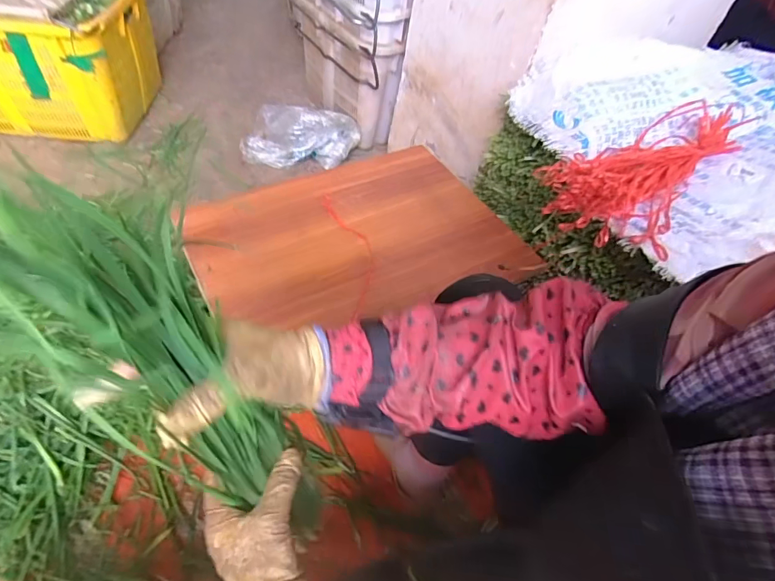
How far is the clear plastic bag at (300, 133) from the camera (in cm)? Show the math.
Endpoints: (242, 140), (360, 140)
Real span ≈ 35.9 cm
Apparent span = 360 - 242 = 118 px
Focal length ≈ 430 px
Distance = focal length × real span / apparent span = 430 × 35.9 / 118 = 130.8 cm
